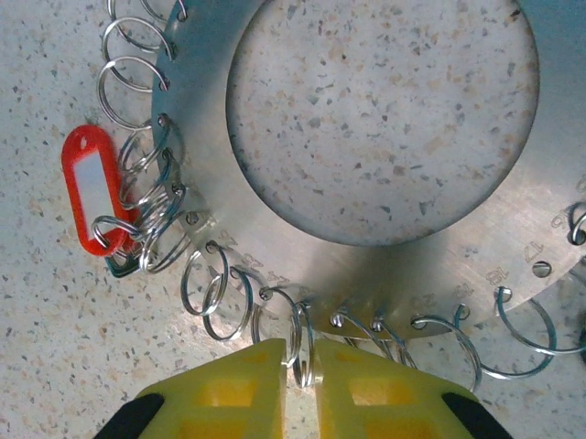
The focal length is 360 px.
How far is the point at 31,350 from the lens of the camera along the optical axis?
0.142 metres

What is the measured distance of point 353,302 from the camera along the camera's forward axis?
4.16 inches

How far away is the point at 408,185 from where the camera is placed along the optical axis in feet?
0.337

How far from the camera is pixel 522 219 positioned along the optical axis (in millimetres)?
94

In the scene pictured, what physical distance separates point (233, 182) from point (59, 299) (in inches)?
3.40

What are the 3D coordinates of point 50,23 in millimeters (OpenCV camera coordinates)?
(-92, -76, 135)

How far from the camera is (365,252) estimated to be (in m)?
0.105

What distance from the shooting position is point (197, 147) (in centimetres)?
11.7

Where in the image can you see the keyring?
(382, 326)

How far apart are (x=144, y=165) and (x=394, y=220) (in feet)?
0.284

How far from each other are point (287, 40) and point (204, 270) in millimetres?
78

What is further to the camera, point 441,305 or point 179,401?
point 441,305

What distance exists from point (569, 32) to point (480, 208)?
1.93 inches

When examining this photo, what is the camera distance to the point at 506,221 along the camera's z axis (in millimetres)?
95

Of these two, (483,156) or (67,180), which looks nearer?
(483,156)

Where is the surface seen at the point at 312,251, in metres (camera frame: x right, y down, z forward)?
(0.006, 0.009, 0.110)

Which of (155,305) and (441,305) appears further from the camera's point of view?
(155,305)

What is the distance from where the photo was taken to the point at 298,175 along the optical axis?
111 mm
